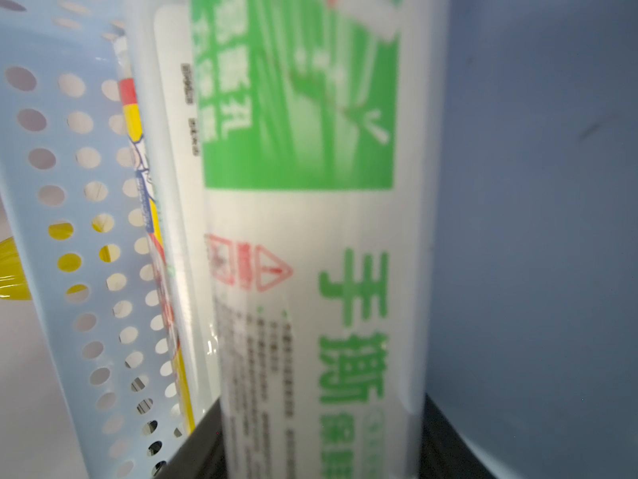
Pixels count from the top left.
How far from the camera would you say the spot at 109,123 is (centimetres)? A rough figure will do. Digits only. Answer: 14
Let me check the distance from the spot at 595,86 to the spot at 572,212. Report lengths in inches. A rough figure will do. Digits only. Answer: 1
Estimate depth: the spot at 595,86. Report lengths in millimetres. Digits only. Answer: 57
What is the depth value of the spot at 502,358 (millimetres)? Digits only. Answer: 82
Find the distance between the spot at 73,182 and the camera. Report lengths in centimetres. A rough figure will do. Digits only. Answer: 13
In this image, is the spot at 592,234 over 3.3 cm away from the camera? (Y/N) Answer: Y.
